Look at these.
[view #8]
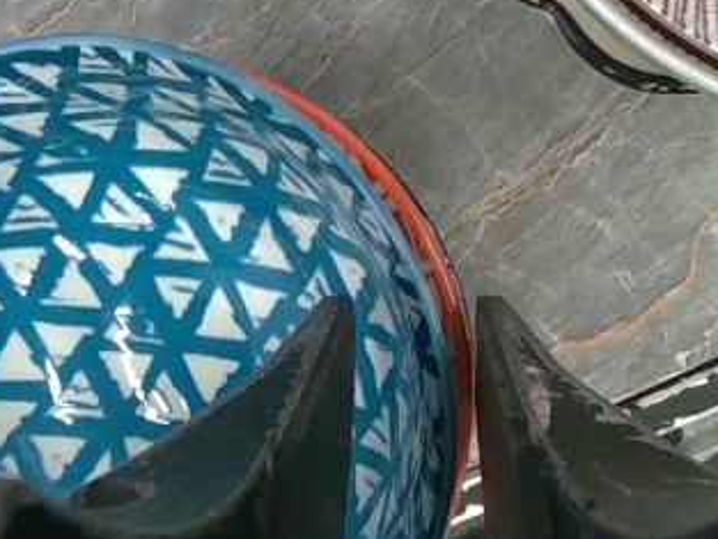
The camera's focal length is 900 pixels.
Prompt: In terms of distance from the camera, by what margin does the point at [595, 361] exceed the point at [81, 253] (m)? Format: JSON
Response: {"result_m": 0.045}

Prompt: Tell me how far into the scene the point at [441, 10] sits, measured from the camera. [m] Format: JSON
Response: {"result_m": 0.223}

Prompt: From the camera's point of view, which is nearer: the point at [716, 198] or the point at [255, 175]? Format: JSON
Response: {"result": "point at [255, 175]"}

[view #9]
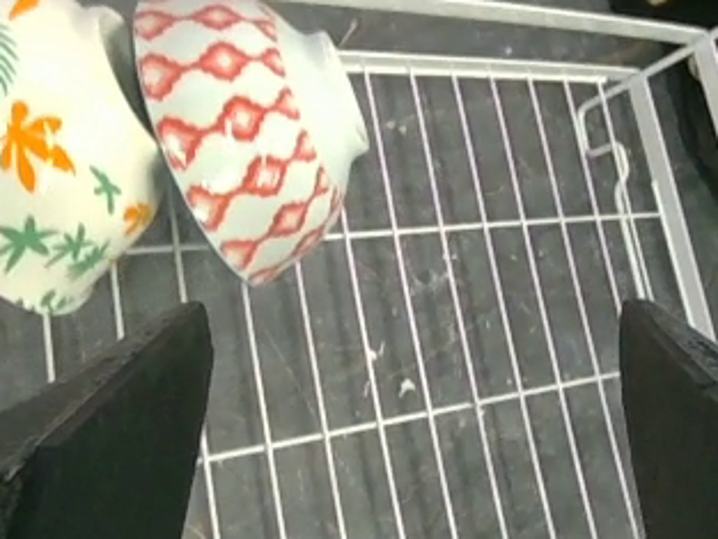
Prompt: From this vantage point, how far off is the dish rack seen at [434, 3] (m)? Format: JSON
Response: {"result_m": 0.384}

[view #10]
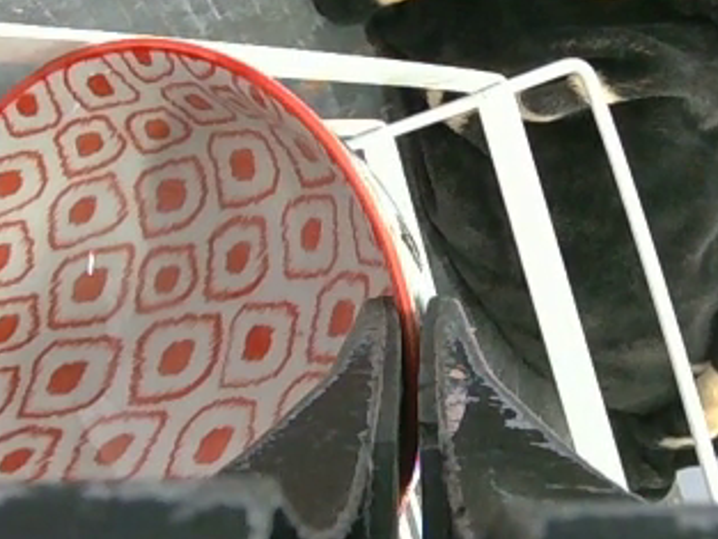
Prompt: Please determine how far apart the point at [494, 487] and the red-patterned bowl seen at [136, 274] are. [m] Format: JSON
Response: {"result_m": 0.137}

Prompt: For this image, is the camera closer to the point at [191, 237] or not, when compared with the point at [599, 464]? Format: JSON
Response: {"result": false}

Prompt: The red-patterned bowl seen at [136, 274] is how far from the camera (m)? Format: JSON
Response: {"result_m": 0.198}

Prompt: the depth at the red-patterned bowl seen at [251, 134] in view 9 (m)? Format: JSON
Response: {"result_m": 0.296}

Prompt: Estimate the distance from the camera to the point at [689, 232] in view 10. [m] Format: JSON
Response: {"result_m": 0.369}

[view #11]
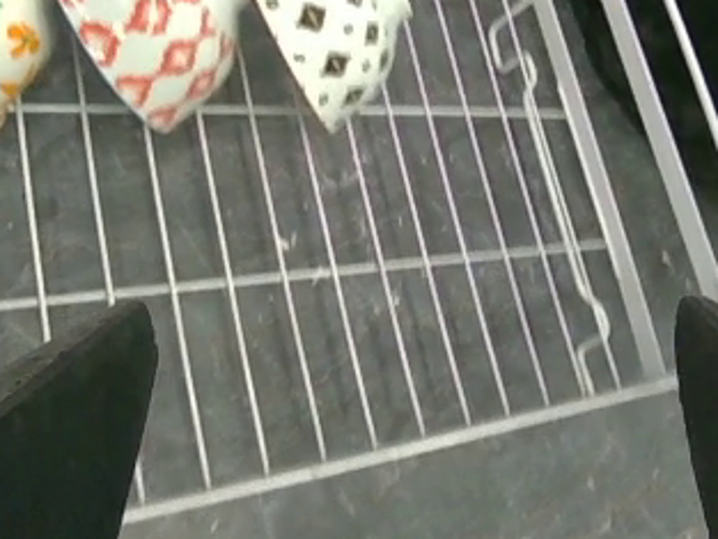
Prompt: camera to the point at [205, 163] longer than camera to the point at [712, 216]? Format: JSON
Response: {"result": false}

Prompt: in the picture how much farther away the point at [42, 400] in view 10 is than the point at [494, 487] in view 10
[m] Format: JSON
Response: {"result_m": 0.125}

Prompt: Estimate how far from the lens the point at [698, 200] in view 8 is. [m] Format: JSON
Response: {"result_m": 0.215}

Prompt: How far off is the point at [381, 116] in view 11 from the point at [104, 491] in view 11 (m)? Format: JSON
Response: {"result_m": 0.418}

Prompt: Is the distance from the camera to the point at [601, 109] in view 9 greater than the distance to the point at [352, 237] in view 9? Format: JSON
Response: {"result": true}

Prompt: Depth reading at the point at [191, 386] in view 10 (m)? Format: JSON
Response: {"result_m": 0.200}

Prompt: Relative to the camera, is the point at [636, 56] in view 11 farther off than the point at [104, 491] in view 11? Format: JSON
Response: {"result": true}

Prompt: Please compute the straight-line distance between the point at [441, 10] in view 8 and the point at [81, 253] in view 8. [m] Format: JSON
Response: {"result_m": 0.106}

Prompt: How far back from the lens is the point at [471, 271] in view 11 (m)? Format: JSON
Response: {"result_m": 0.521}

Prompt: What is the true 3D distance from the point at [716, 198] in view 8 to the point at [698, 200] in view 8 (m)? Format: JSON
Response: {"result_m": 0.004}

